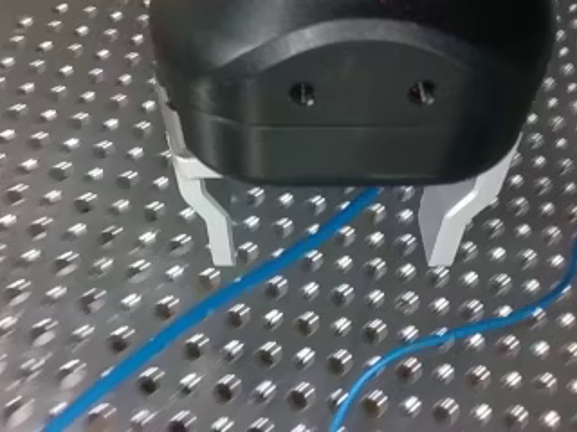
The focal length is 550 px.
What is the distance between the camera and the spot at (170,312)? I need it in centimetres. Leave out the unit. 21.6
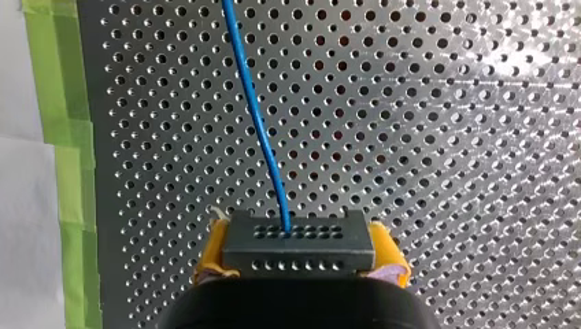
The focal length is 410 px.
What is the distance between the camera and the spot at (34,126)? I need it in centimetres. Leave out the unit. 40.1
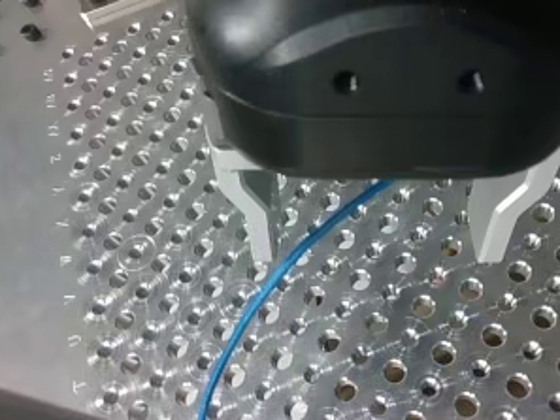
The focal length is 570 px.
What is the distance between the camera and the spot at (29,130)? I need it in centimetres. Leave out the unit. 32.0
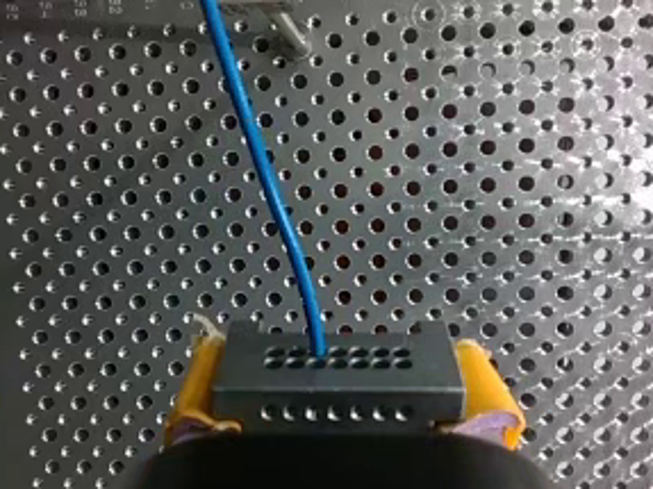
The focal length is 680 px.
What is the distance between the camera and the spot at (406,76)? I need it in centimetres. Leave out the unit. 38.0
